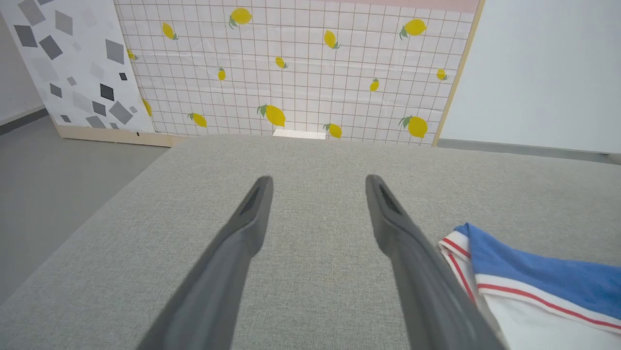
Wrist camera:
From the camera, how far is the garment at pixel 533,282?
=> 21.8 cm from the camera.
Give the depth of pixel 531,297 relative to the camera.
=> Close to 20.9 cm.
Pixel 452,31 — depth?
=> Maybe 72.8 cm.
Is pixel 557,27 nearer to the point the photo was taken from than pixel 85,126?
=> yes
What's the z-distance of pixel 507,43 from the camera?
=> Around 80.8 cm.
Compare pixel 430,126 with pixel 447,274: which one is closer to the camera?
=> Pixel 447,274 is the nearer one.
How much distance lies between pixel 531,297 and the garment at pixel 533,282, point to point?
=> Looks like 1.6 cm.
